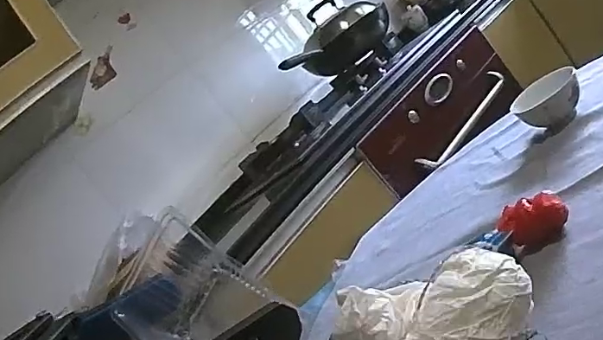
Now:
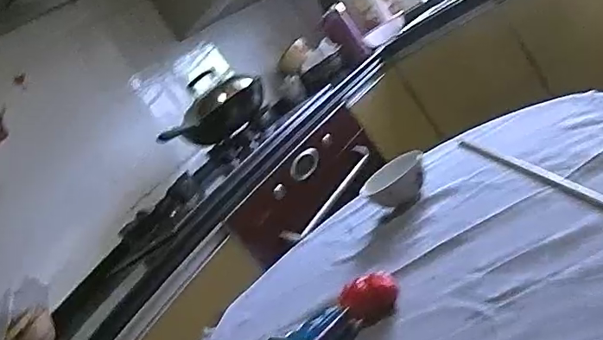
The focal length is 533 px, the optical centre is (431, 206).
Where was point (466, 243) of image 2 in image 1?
out of view
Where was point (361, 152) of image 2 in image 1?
[495, 77]
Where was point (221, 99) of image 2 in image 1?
[343, 26]
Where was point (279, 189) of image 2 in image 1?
[412, 114]
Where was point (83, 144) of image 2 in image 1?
[197, 79]
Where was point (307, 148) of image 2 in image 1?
[439, 72]
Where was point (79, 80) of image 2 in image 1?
[190, 15]
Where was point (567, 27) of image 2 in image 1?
out of view
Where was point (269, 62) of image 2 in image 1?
out of view
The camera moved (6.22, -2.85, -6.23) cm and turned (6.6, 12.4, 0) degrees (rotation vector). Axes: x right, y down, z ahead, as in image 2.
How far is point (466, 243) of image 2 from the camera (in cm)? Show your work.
Same point in image 1: out of view, so can't triangulate
Estimated depth: about 64.2 cm
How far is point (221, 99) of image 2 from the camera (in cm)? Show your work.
Same point in image 1: (343, 26)
Lens distortion: too large to triangulate
Estimated depth: about 143.6 cm
